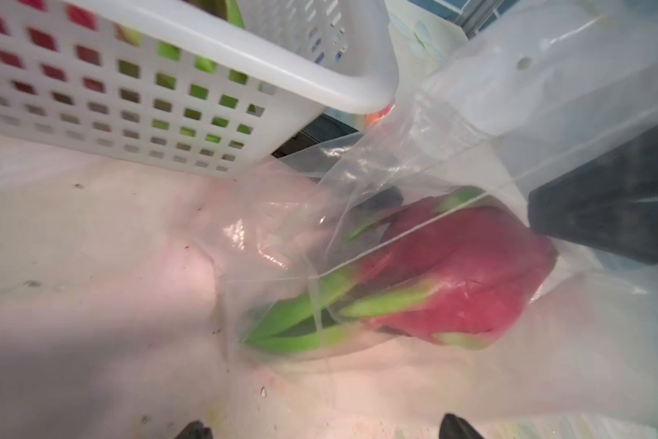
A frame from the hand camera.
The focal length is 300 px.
sideways move to the white basket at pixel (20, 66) (inches; positive means right): -3.9
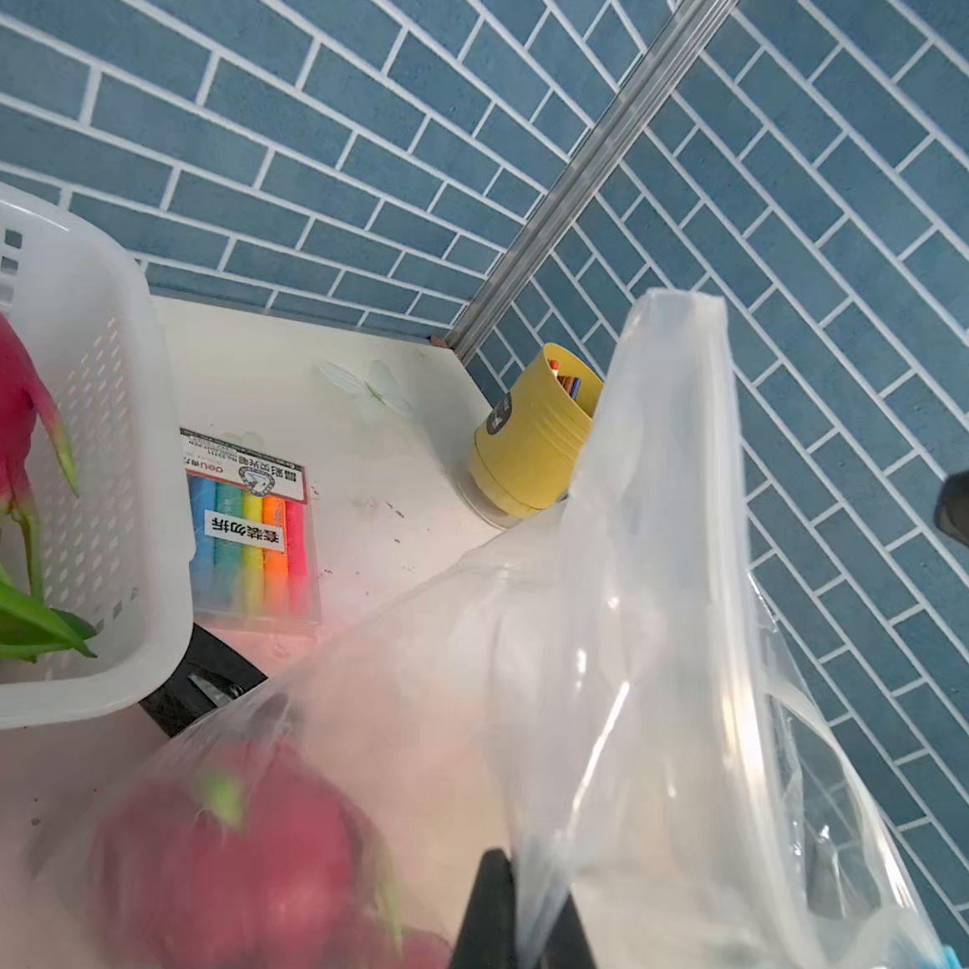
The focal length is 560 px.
sideways move to the basket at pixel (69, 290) (inches; use signs: + is right): -9.5
